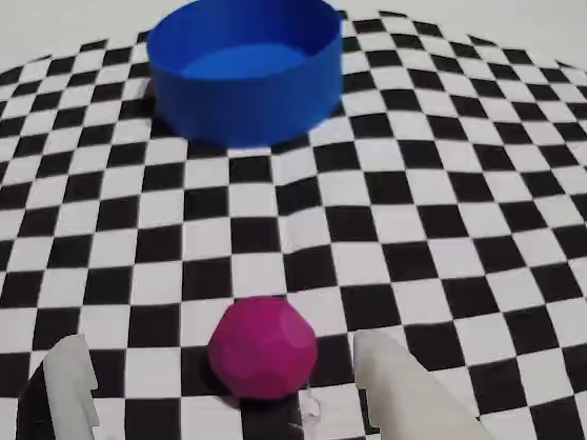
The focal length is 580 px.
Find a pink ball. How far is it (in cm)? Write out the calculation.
Position in the image: (261, 344)
Edge pixels: (225, 312), (299, 387)
Span in pixels = √((299 − 225)² + (387 − 312)²) = 105 px
True span ≈ 3.2 cm
Depth = focal length × true span ÷ span in pixels = 580 × 3.2 ÷ 105 = 17.7 cm
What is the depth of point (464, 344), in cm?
20.0
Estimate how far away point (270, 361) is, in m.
0.166
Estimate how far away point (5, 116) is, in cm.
29.6
